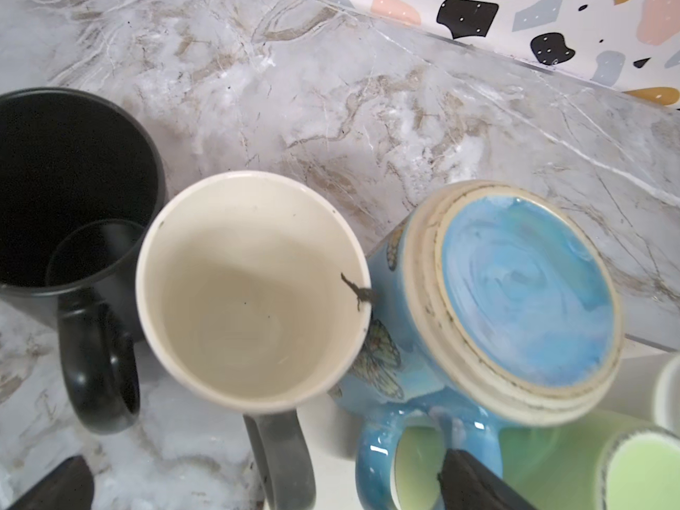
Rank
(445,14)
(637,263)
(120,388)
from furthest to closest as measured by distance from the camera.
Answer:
(445,14), (637,263), (120,388)

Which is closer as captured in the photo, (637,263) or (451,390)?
(451,390)

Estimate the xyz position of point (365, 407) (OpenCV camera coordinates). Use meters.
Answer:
(0.011, 0.071, 0.177)

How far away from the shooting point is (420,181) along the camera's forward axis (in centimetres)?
29.9

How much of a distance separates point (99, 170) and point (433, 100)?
0.933ft

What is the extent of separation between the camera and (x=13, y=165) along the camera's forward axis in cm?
12.4

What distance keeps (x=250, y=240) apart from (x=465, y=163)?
226mm

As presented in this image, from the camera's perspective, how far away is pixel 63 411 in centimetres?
15.6

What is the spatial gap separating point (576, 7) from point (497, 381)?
41.6 centimetres

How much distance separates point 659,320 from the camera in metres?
0.32

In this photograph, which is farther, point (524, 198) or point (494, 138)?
point (494, 138)

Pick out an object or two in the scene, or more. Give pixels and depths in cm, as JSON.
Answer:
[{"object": "black mug", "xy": [38, 184], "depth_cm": 13.8}, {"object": "grey handle", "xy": [282, 465], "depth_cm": 11.1}, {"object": "marble bench", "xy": [316, 82], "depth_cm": 30.4}, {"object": "blue butterfly mug", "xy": [523, 294], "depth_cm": 13.0}]

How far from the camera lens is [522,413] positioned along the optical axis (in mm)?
118

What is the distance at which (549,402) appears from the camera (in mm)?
119

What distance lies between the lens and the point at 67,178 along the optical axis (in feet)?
0.48

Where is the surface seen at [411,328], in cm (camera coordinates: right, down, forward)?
(2.2, 2.3, 12.0)

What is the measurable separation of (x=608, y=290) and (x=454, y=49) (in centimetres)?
30.7

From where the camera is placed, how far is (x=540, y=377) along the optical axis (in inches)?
4.74
